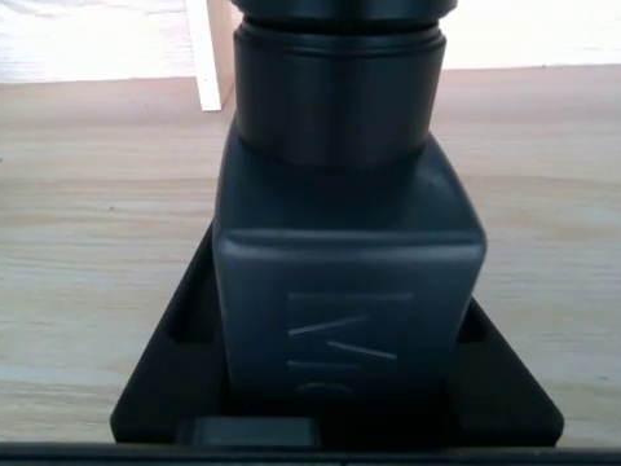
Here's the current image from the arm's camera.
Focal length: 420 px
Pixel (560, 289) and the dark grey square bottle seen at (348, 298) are 17.1 cm apart.
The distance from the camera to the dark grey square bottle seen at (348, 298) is 6.2 cm.
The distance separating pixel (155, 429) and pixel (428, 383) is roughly 4.5 cm.
